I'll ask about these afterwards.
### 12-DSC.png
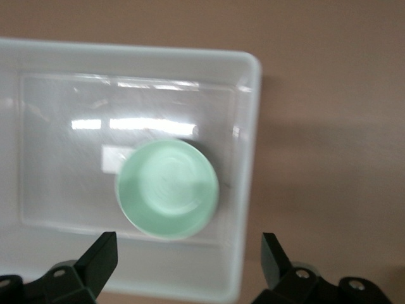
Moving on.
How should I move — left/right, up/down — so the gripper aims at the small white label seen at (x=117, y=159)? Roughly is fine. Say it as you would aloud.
Left by one hundred six millimetres, then up by forty-two millimetres.
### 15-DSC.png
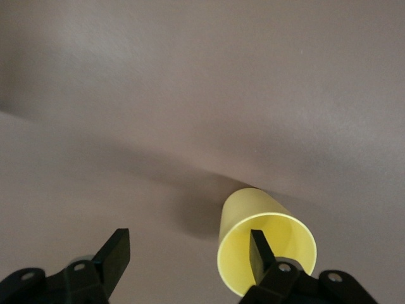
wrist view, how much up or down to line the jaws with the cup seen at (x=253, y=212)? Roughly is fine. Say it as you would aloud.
Up by twenty millimetres.
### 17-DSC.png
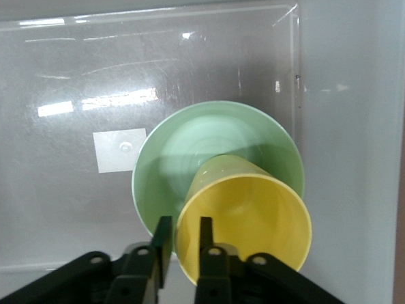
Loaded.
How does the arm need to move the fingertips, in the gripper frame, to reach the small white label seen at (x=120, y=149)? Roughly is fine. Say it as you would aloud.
Left by fifty-eight millimetres, then up by fifty-one millimetres, then forward by sixty-two millimetres.
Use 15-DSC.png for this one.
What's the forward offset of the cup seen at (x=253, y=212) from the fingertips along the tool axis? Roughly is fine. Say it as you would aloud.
Thirteen millimetres.
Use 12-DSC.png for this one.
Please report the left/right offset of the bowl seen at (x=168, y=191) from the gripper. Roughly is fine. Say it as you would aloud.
Left by thirty-eight millimetres.
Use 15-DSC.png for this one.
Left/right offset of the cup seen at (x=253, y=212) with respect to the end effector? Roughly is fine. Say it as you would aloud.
Right by forty-five millimetres.
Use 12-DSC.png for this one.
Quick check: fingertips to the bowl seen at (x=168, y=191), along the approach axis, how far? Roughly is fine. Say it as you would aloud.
One hundred sixty-three millimetres.
